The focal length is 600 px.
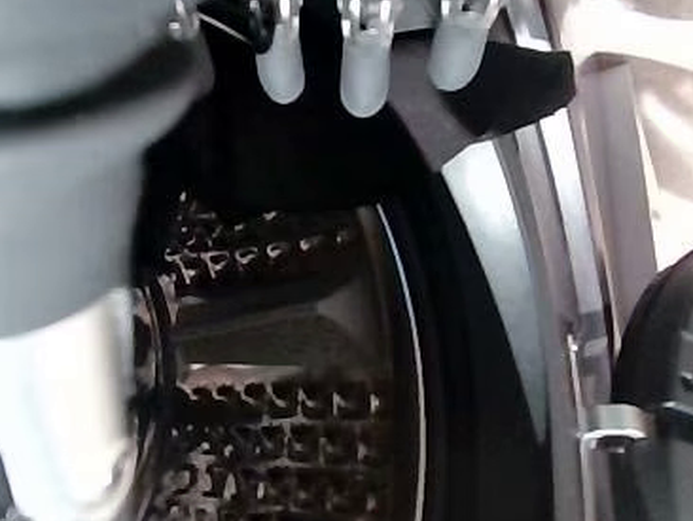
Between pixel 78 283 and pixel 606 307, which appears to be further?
pixel 606 307

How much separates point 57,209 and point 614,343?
352 mm

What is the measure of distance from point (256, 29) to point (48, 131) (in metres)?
0.097

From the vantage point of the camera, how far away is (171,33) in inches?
2.64

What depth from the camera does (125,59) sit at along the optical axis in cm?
6.3

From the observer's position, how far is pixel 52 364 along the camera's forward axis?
0.086m

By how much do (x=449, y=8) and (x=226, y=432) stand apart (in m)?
0.476

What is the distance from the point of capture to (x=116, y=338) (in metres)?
0.093

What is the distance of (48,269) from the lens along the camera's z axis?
75 millimetres

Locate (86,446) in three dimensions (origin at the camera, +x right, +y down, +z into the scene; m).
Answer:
(-0.045, 0.032, 0.102)

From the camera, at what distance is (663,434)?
0.307 metres

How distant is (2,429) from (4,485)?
16 millimetres

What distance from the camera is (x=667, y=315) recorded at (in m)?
0.344

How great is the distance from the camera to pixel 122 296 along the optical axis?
90 mm

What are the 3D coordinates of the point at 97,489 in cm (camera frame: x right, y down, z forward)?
(-4.8, 4.4, 11.2)

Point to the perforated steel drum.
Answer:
[281,514]
